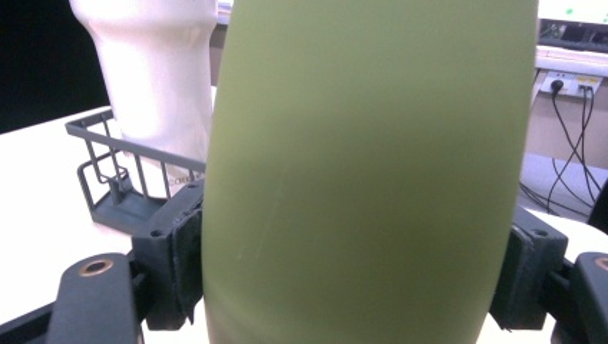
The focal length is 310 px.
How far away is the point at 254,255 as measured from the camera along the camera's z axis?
0.062 meters

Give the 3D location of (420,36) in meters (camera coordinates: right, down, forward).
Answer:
(0.018, -0.021, 0.048)

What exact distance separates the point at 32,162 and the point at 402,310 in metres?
0.491

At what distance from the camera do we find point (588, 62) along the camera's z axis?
1124 mm

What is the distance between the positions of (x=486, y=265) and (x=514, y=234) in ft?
0.061

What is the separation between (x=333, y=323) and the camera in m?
0.061

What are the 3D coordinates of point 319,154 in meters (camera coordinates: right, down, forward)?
(0.003, -0.003, 0.052)

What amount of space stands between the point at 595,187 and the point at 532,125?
321 mm

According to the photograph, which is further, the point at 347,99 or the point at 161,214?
the point at 161,214

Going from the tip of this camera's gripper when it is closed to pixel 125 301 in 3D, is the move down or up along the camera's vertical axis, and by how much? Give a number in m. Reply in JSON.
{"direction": "down", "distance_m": 0.017}

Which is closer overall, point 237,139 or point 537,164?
point 237,139

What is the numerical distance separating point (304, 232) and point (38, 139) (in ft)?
1.795

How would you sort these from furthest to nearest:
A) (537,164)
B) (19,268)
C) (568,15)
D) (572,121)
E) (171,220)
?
(537,164), (568,15), (572,121), (19,268), (171,220)

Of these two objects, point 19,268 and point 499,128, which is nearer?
point 499,128

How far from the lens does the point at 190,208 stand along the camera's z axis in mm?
82

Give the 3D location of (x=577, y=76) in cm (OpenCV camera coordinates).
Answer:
(101.5, -35.3, 114.9)

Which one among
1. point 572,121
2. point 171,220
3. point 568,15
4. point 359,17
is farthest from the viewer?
point 568,15

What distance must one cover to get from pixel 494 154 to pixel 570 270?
0.143 ft

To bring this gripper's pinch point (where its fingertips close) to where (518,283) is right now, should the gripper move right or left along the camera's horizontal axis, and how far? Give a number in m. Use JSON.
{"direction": "right", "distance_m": 0.041}

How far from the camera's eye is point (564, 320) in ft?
0.220

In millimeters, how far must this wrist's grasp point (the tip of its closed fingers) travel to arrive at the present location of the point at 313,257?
56

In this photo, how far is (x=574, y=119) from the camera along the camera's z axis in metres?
1.204

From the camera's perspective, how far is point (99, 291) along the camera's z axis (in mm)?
58

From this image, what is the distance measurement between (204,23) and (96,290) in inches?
8.27

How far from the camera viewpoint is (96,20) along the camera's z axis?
0.643ft

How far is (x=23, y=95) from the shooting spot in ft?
3.356

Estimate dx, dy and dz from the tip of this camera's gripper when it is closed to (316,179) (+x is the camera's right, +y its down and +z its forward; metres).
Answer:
(-0.007, -0.005, -0.059)
